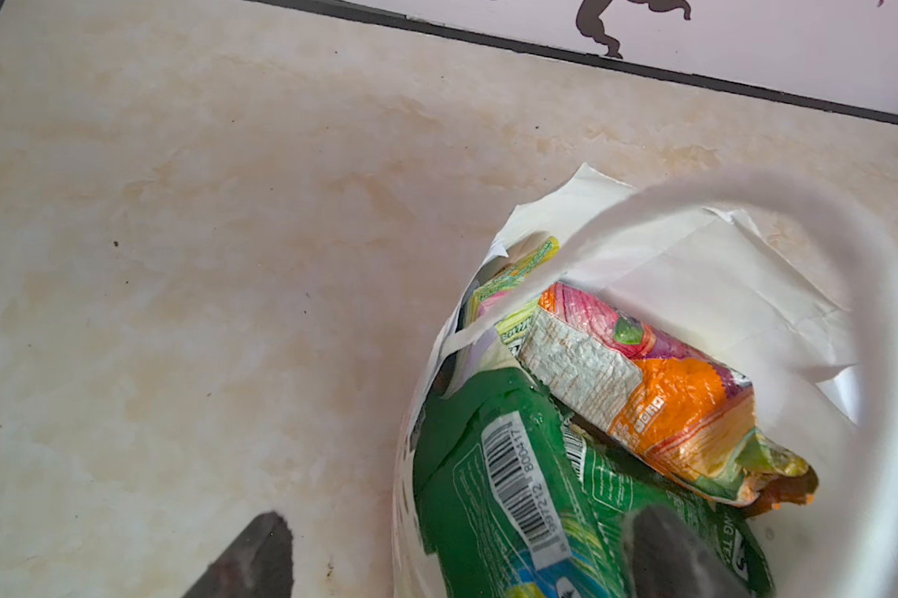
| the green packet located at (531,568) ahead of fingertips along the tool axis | 27 millimeters |
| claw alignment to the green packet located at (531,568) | 20 millimeters to the right; 47 millimeters down |
